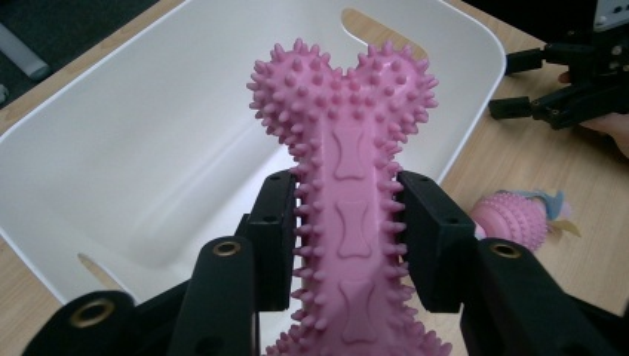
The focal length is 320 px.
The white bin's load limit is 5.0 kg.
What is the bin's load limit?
The bin's load limit is 5.0 kg.

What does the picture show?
A gripper with black fingers holds a spiky pink bone toy over a white bin on a wooden surface, with another pink toy and a second black gripper to the right.

Estimate the distance from the camera to the pink spiky bone toy at [349, 171]. [cm] Format: JSON
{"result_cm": 8.6}

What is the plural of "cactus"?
Cacti or cactuses.

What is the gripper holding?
It is holding a pink, bone-shaped toy covered in small spikes.

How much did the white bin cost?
I can't tell its price from the photo.

What's the as-the-crow-flies distance from the spot at pixel [195, 71] to the pink spiky bone toy at [349, 171]? [cm] Format: JSON
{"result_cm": 19.6}

What is the depth value of the spot at pixel [493, 135]? [cm] Format: JSON
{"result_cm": 34.8}

